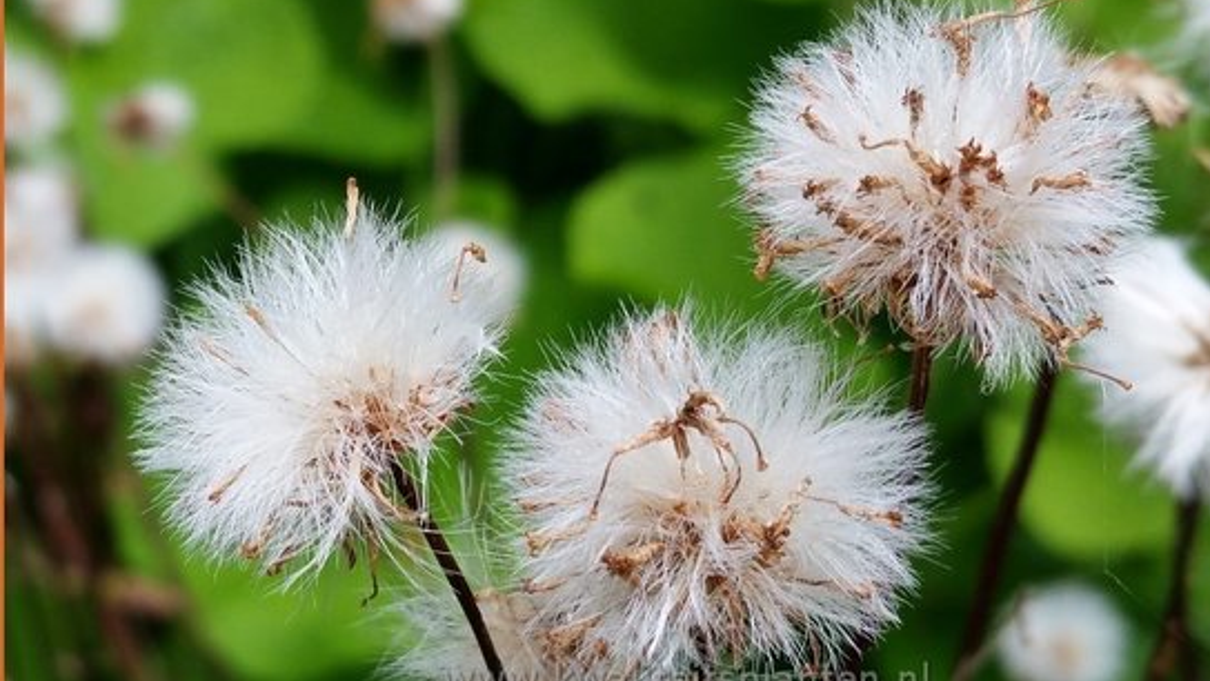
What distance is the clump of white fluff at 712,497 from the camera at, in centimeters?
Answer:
9.6 centimeters
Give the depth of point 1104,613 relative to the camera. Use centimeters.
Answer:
14.6 centimeters
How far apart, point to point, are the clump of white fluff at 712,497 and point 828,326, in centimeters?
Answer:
0.9 centimeters
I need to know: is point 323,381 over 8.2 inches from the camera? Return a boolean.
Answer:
false
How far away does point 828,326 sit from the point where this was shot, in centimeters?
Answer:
9.7 centimeters
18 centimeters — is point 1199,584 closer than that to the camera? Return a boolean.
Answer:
true
